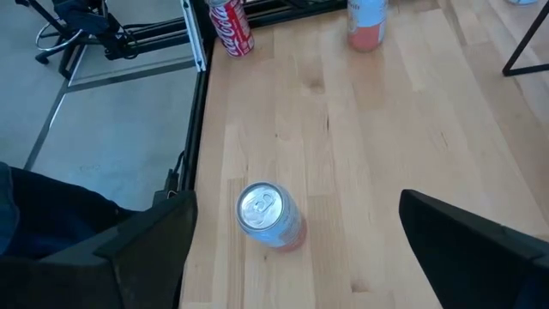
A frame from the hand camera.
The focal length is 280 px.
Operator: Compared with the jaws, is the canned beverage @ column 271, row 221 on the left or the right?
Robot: left
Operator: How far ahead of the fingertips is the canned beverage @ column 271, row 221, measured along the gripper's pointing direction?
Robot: 15.0 centimeters
